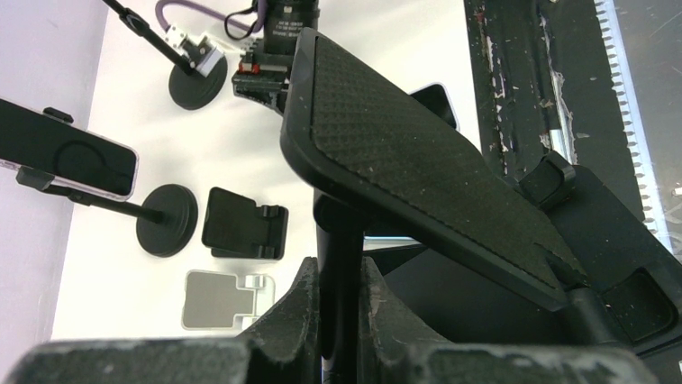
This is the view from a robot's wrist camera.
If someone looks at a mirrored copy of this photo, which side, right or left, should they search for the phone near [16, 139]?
right

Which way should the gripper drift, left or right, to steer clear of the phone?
right

